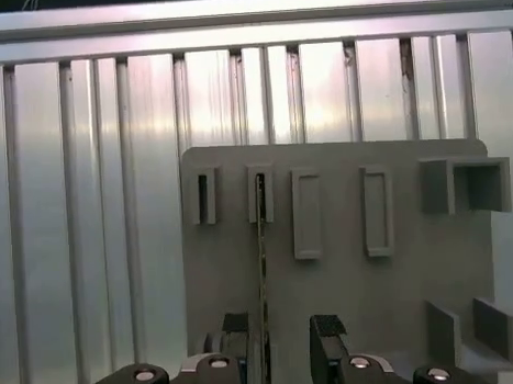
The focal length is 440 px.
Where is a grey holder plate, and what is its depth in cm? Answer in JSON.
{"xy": [378, 238], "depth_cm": 28.2}
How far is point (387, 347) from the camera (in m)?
0.29
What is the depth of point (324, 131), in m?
0.30
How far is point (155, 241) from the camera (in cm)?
29.9
